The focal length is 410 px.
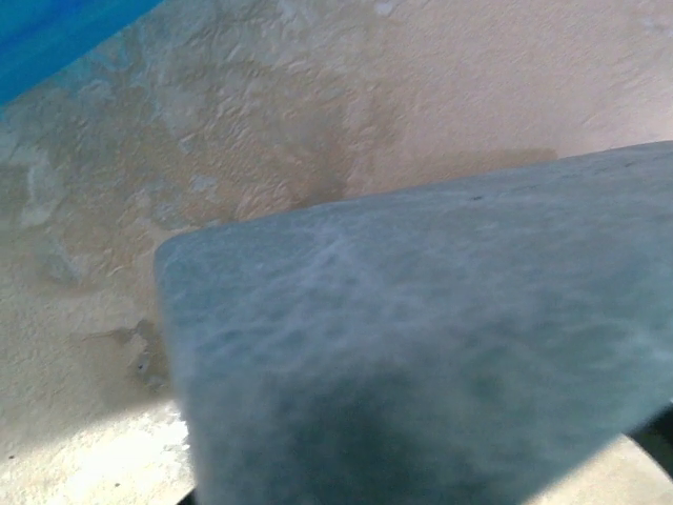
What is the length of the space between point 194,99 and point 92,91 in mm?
20

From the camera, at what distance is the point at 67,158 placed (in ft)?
0.275

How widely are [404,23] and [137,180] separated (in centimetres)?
8.0

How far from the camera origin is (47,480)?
93mm

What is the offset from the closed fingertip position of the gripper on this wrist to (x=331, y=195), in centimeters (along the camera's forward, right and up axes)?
(1.5, -0.3, 4.9)

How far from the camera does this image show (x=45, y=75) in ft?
0.247

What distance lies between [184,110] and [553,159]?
0.122m

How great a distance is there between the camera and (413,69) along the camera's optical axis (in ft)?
0.374

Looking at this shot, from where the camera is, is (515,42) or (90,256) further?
(515,42)

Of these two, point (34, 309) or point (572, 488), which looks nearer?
point (34, 309)

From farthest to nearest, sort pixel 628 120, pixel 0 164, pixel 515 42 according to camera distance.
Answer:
pixel 628 120, pixel 515 42, pixel 0 164

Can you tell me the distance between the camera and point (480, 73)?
0.124m

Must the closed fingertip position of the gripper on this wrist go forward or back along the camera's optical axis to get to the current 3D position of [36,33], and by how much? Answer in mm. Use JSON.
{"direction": "back", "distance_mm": 39}

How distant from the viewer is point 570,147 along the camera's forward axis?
14.6 centimetres

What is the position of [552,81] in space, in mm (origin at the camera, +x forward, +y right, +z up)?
(137, 72, 58)

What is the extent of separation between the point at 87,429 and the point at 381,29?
12.2 centimetres

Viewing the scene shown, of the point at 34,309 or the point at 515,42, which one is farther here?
the point at 515,42

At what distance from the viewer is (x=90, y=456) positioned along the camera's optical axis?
96mm

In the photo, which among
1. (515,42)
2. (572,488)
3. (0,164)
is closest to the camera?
(0,164)

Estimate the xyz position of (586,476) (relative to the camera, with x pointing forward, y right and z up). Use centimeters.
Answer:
(18.9, 11.5, -10.3)

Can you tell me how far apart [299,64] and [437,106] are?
4.3 centimetres

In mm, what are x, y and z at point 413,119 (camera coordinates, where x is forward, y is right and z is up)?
(117, 22, 38)

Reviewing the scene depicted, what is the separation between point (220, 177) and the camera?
0.319 feet

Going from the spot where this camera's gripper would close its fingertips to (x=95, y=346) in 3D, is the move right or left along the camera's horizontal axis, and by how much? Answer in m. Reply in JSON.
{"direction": "left", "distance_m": 0.056}

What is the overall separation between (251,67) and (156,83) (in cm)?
2.2

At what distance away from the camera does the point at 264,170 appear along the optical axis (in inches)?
3.99

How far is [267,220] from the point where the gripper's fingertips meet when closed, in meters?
0.046
